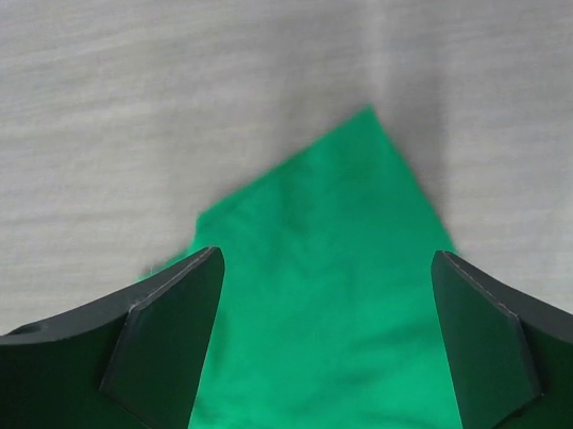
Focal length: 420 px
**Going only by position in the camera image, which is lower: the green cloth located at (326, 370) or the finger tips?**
the green cloth located at (326, 370)

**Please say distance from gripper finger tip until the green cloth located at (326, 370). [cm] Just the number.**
9.7

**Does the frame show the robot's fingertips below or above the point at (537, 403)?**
above

